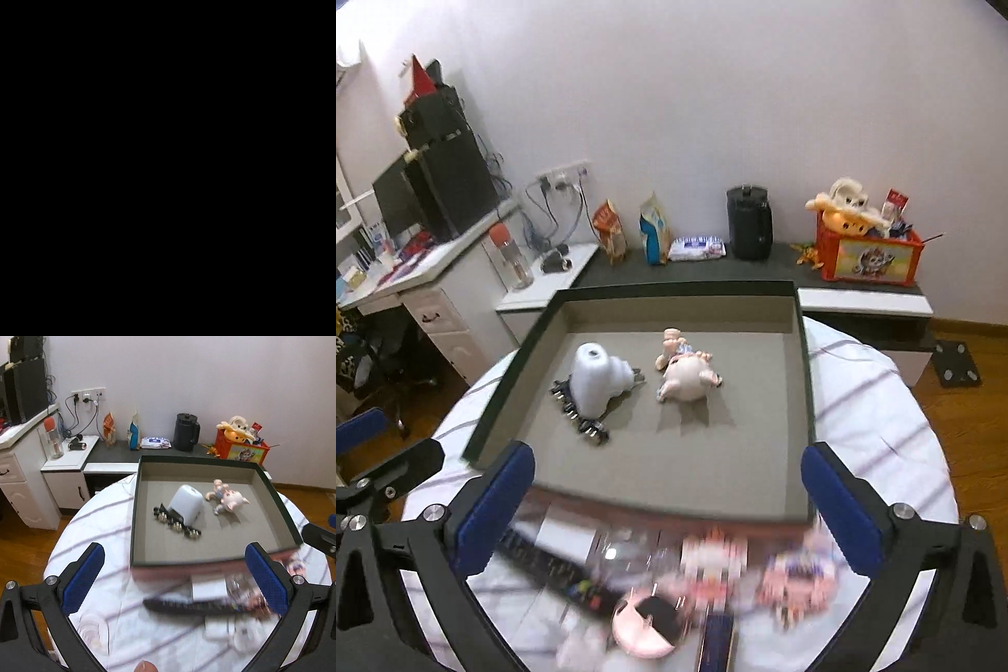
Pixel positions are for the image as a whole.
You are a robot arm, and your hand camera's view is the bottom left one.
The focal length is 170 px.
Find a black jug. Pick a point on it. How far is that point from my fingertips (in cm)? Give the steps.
Where the fingertips would meet: pixel (173, 539), depth ~ 13.1 cm
Black jug: pixel (185, 432), depth ~ 97.4 cm
Forward = object depth - fingertip depth = 97.4 - 13.1 = 84.3 cm
Right of the fingertips ~ 7.8 cm
Down from the fingertips ~ -41.0 cm
Straight-line distance = sqrt(forward**2 + right**2 + down**2) = sqrt(84.3**2 + 7.8**2 + (-41.0)**2) = 94.1 cm
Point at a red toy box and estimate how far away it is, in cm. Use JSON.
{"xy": [242, 447], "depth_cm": 95.8}
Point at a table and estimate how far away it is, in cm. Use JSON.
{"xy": [100, 523], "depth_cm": 27.9}
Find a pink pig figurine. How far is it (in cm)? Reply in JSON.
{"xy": [228, 500], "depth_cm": 29.4}
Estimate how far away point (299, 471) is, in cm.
143.1
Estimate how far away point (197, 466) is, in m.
0.369
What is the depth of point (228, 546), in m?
0.271
